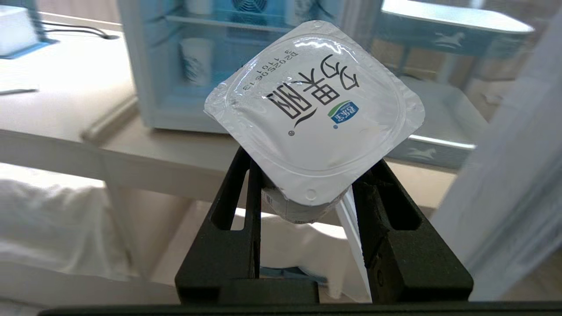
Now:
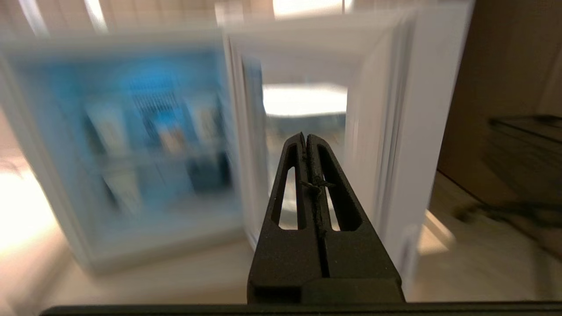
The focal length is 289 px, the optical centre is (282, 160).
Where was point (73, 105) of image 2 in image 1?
out of view
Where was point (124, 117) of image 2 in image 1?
out of view
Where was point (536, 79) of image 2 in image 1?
out of view
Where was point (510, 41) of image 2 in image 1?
out of view
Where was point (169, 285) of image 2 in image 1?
[221, 162]
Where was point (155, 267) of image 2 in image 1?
[210, 142]
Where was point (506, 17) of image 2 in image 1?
out of view
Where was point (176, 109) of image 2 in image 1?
out of view
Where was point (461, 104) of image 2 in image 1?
out of view
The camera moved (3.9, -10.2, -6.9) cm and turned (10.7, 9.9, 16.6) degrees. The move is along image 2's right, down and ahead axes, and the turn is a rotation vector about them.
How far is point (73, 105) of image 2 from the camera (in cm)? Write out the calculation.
Same point in image 1: out of view, so can't triangulate
Depth ~ 57.6 cm
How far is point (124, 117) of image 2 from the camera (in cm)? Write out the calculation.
Same point in image 1: out of view, so can't triangulate
Depth ~ 63.9 cm
